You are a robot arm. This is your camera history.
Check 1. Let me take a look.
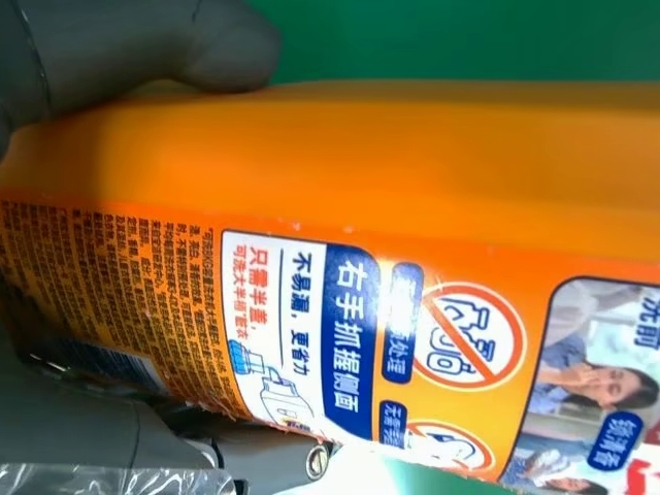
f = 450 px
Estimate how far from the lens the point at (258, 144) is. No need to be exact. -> around 9 centimeters
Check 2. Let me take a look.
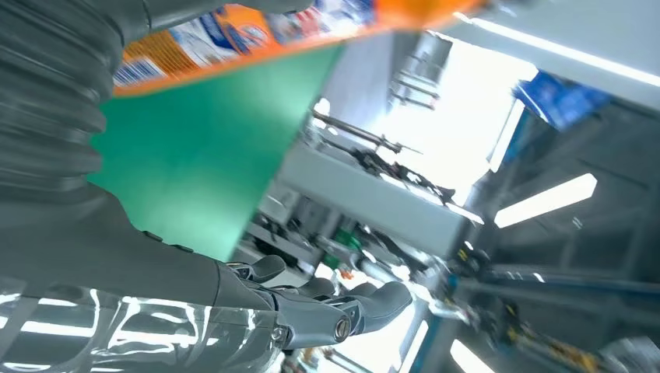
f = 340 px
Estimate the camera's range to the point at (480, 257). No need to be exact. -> around 172 centimeters
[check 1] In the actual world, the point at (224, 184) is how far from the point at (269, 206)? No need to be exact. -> around 1 centimeter
